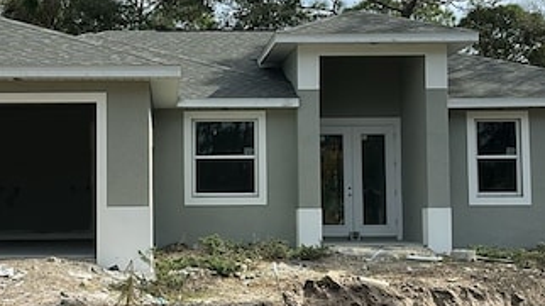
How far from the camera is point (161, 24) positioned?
3285cm

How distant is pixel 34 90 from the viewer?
12712 millimetres

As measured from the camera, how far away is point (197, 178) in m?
16.0

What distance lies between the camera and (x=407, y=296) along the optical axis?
366 inches

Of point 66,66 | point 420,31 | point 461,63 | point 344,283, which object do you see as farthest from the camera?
point 461,63

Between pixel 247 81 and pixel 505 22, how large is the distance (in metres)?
15.4

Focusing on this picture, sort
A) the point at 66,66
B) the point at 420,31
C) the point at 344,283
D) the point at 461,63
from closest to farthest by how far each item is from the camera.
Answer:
1. the point at 344,283
2. the point at 66,66
3. the point at 420,31
4. the point at 461,63

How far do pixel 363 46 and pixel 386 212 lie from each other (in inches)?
148

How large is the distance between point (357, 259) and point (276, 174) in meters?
2.49

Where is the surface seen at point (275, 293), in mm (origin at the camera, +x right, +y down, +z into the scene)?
(27, 1882, 11225)

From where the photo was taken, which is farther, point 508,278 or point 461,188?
point 461,188

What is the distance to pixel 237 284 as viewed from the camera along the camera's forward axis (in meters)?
11.9

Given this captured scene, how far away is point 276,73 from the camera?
58.3 ft

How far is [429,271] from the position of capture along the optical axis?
42.4 feet

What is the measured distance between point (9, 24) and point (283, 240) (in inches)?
255

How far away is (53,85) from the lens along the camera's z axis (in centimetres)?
1272

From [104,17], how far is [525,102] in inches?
772

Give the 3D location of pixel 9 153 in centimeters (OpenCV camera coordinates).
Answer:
(-639, 0, 1970)

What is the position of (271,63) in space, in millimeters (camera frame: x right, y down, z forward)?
(-27, -1961, 18220)

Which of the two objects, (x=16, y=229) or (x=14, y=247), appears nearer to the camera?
(x=14, y=247)

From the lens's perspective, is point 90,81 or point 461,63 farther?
point 461,63

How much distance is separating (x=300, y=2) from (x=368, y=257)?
69.1 ft

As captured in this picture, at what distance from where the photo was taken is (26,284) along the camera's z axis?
1114 centimetres
